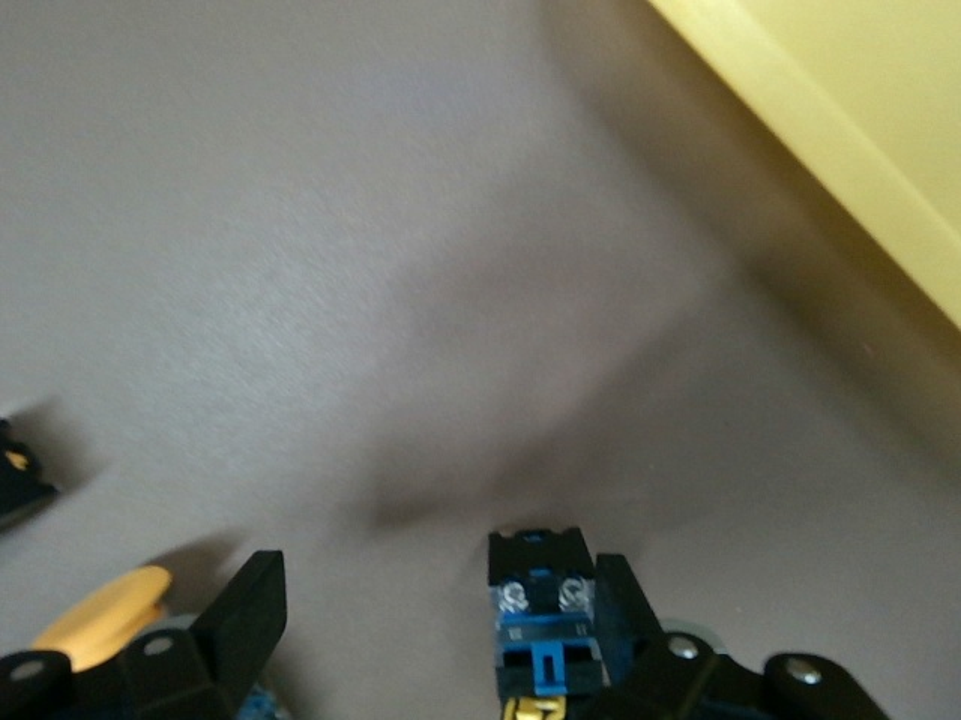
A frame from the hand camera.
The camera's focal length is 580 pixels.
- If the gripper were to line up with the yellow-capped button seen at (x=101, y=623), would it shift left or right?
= left
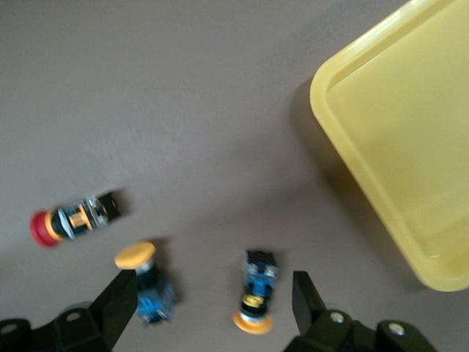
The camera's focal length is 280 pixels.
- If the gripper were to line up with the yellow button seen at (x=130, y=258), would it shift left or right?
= left
